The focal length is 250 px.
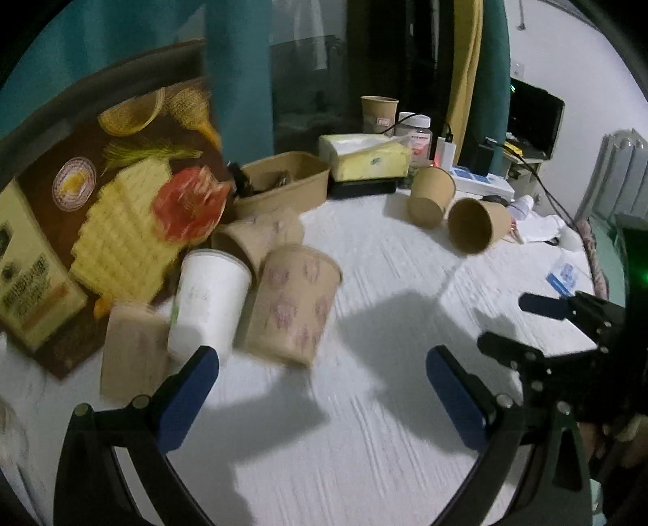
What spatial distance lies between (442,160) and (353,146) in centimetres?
19.6

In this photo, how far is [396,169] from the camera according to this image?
0.351m

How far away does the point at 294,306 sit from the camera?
0.176 metres

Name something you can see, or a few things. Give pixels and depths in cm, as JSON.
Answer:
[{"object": "patterned cup", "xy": [292, 310], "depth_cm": 17.4}, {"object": "white cup", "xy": [209, 302], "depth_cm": 18.2}]

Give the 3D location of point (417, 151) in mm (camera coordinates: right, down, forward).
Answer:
(195, -251, 431)

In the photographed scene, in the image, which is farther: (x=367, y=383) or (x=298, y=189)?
(x=298, y=189)

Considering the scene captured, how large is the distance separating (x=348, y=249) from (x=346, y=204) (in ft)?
0.339

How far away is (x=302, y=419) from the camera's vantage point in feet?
0.558

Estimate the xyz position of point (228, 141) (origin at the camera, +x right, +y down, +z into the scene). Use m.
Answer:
(-0.132, -0.192, 0.301)

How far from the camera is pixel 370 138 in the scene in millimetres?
330

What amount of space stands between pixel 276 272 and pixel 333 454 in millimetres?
148

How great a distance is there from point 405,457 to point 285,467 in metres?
0.090

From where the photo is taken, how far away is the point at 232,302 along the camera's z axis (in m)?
0.197

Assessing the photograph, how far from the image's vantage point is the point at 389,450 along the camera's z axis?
149 mm

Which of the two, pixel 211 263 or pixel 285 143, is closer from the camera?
pixel 211 263

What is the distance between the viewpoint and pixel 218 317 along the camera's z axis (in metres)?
0.182

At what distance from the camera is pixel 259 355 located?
208mm
